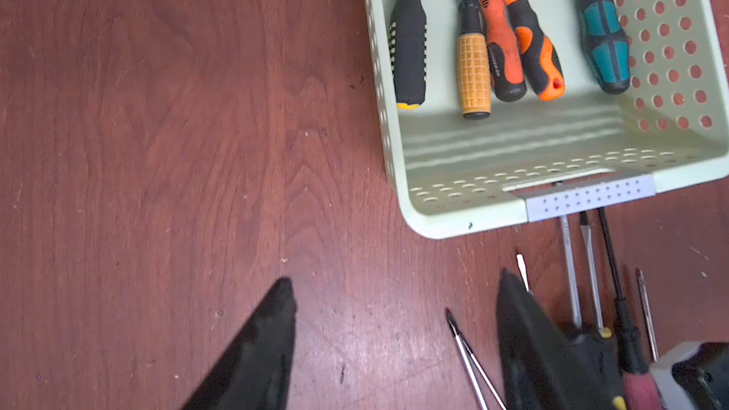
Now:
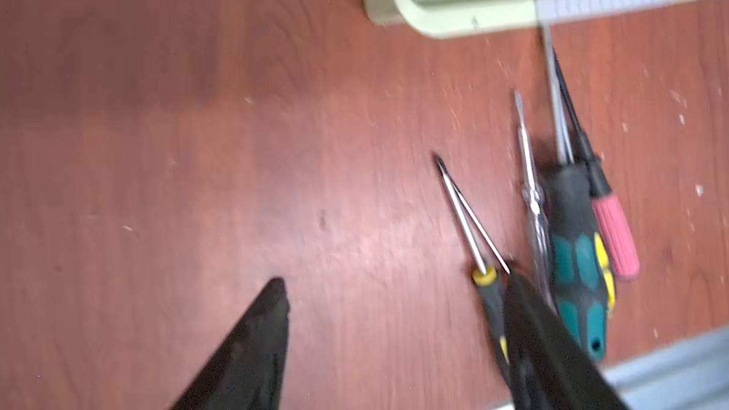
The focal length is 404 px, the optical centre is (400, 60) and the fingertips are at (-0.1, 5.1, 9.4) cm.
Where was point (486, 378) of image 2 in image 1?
out of view
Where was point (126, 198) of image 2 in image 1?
[177, 348]
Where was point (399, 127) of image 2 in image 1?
[414, 283]
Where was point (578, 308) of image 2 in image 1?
out of view
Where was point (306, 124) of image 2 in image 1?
[332, 281]
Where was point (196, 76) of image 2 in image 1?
[242, 239]
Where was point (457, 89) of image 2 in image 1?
[470, 245]
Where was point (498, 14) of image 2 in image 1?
[491, 216]
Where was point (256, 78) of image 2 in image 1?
[291, 240]
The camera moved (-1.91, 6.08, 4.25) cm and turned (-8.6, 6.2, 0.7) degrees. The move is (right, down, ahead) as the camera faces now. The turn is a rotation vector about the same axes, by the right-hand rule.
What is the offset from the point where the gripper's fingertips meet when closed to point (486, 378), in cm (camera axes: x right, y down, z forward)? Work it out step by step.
In image 1: out of view, so can't triangulate
Estimated depth ≈ 25.8 cm
Right of the camera ≈ 5.5 cm
Down from the camera ≈ 18.9 cm
From the fingertips = (right, down, depth) − fingertips = (5.5, 18.9, 25.8) − (-0.1, 5.1, 9.4) = (5.6, 13.8, 16.4) cm
Between the fingers? no
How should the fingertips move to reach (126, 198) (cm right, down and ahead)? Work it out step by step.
In image 1: (177, 348)
Lens distortion: small, but non-square pixels can throw off triangulation
Estimated depth ≈ 20.3 cm
Right of the camera ≈ -13.8 cm
Down from the camera ≈ 6.4 cm
From the fingertips = (right, down, depth) − fingertips = (-13.8, 6.4, 20.3) − (-0.1, 5.1, 9.4) = (-13.7, 1.3, 10.9) cm
Between the fingers? no
